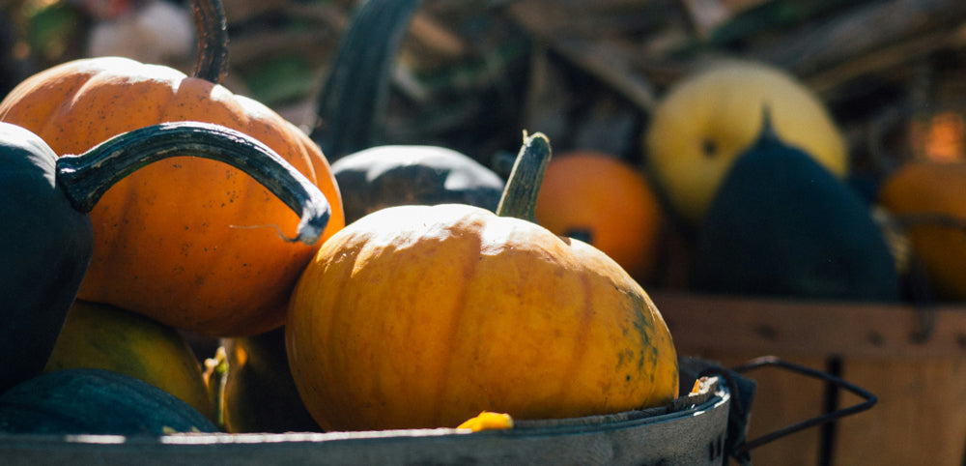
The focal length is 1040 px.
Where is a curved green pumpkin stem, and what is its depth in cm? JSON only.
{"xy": [192, 143], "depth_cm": 46.5}
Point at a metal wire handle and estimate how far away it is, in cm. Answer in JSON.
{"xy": [808, 422], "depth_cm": 55.1}
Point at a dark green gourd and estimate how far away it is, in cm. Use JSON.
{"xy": [791, 231], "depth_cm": 93.6}
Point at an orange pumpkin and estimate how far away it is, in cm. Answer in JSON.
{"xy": [470, 322], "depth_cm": 48.3}
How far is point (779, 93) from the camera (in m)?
1.191
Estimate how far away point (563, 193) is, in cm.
108.8
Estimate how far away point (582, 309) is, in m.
0.491
